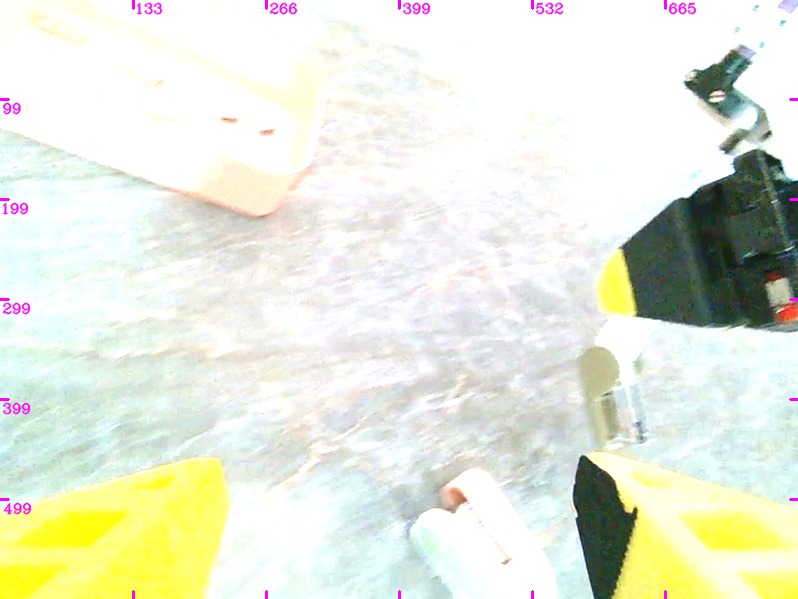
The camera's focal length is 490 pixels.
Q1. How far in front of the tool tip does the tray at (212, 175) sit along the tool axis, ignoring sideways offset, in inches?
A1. 7.8 inches.

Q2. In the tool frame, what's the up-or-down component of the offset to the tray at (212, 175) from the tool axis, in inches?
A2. I'd say 0.7 inches up.

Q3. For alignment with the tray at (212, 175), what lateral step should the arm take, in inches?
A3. About 4.0 inches to the left.

